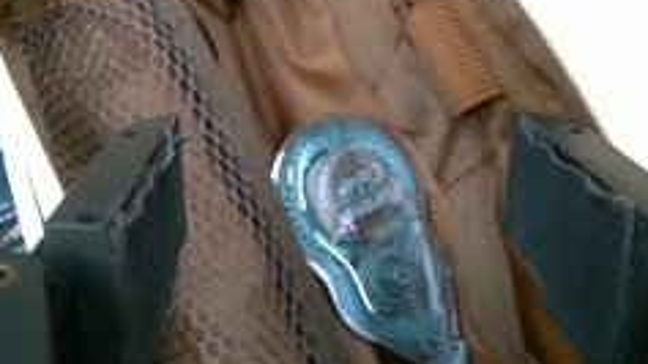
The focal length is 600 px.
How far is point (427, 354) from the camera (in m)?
0.17
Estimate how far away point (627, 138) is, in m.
0.20
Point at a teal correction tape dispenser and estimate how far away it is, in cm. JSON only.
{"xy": [340, 173], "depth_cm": 17.9}
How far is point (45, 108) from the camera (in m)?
0.15
